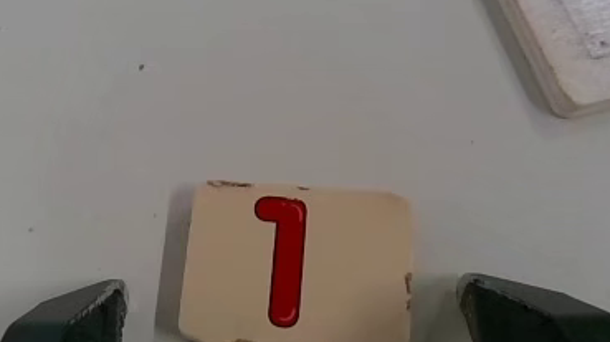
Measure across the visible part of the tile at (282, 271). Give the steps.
Actual span ≈ 3.5 cm
Edges: (186, 265), (410, 281)
Span in the image = sqrt((410 - 186)^2 + (281 - 265)^2) = 225 px
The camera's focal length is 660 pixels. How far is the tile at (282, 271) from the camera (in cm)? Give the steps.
Depth = focal length * actual span / span in the image = 660 * 3.5 / 225 = 10.3 cm
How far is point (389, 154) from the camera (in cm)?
11.2
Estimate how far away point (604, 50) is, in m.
0.12
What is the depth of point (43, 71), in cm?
11.8
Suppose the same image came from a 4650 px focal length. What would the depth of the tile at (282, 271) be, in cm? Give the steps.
Depth = focal length * actual span / span in the image = 4650 * 3.5 / 225 = 72.3 cm
